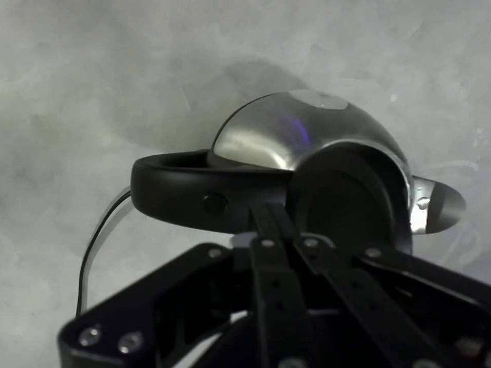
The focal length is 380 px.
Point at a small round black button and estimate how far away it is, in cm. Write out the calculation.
Location: (214, 204)
Edges: (202, 203), (227, 203)
Apparent span = 227 - 202 = 25 px
Physical span ~ 1.5 cm
Depth = focal length * physical span / apparent span = 380 * 1.5 / 25 = 22.8 cm
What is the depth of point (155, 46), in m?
0.420
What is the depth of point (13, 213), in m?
0.465
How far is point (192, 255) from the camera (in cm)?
11.9
